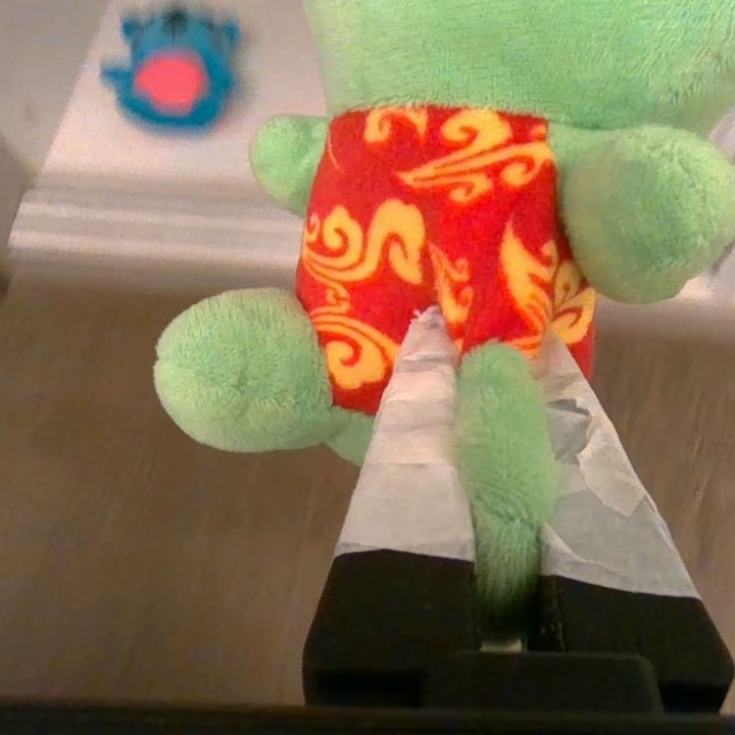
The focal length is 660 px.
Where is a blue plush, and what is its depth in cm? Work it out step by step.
Pixel: (175, 80)
Edges: (127, 60), (234, 74)
Size in pixels = √((234 − 127)² + (74 − 60)²) = 108 px
Real size ≈ 12.4 cm
Distance = focal length × real size / size in pixels = 660 × 12.4 / 108 = 75.8 cm
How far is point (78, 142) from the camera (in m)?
0.81
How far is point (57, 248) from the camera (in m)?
0.78
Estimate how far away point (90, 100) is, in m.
0.83
